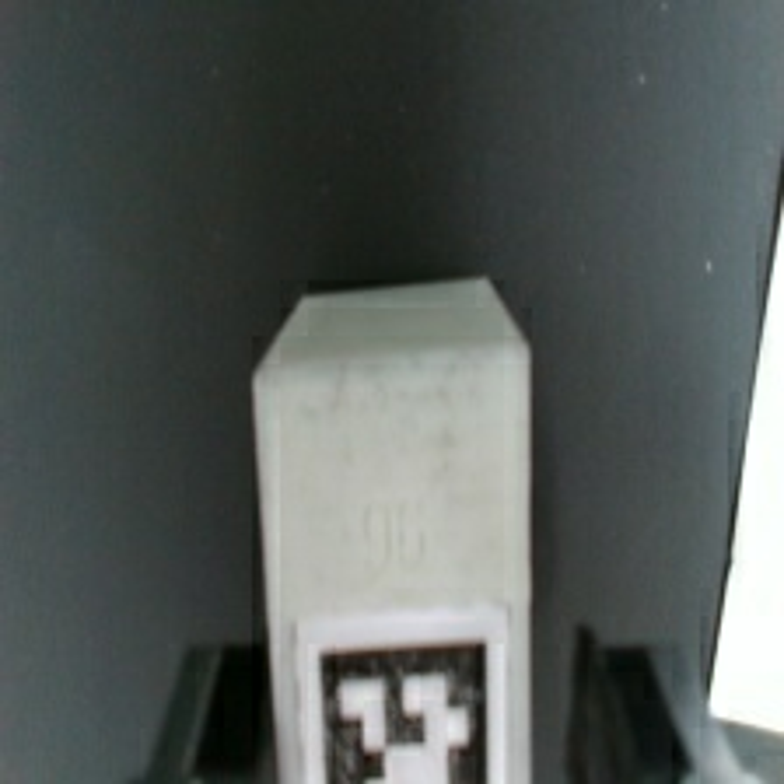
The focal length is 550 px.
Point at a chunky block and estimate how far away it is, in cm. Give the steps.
Position in the image: (393, 428)
Edges: (262, 535), (525, 531)
Size in pixels = sqrt((525 - 262)^2 + (535 - 531)^2) = 263 px
Actual size ≈ 3.0 cm
Depth = focal length * actual size / size in pixels = 550 * 3.0 / 263 = 6.3 cm
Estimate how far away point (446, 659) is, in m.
0.07
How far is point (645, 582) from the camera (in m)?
0.10
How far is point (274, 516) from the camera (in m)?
0.06
